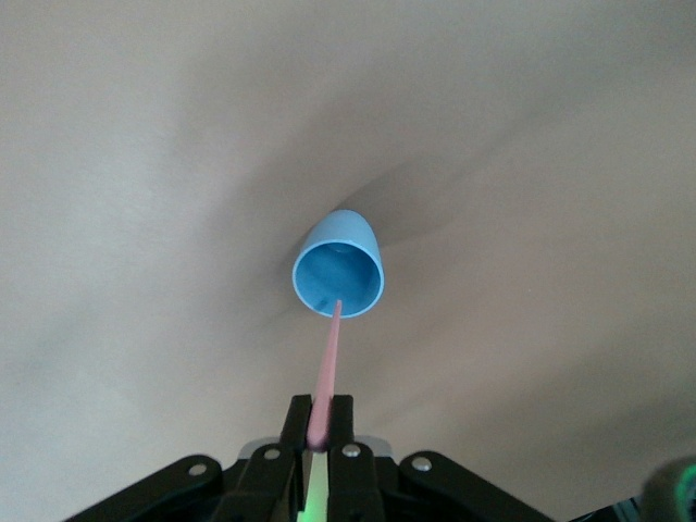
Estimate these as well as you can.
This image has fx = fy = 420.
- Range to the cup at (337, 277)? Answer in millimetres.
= 398
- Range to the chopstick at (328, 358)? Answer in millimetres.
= 200
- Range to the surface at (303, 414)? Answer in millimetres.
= 143
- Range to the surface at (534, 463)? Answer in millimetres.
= 587
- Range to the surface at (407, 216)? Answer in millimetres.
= 428
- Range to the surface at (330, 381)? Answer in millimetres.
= 173
